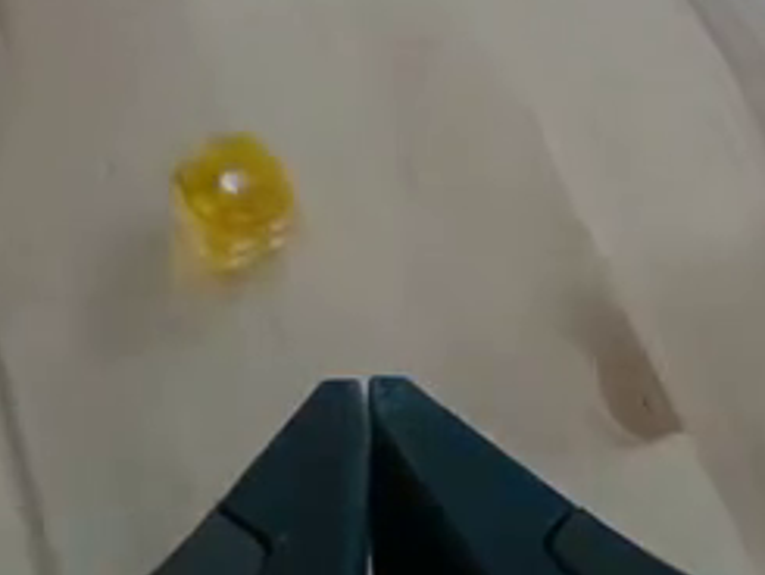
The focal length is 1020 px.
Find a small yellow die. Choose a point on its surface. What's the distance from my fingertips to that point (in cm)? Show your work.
Where the fingertips would meet: at (388, 437), depth ~ 10.9 cm
Small yellow die: at (229, 204), depth ~ 13.5 cm
Ahead = object depth - fingertip depth = 13.5 - 10.9 = 2.6 cm
Right of the fingertips ~ -1.8 cm
Down from the fingertips ~ -2.6 cm
Distance = sqrt(ahead**2 + right**2 + down**2) = sqrt(2.6**2 + (-1.8)**2 + (-2.6)**2) = 4.1 cm
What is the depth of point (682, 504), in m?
0.135
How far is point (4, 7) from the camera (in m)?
0.159
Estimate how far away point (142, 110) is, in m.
0.153
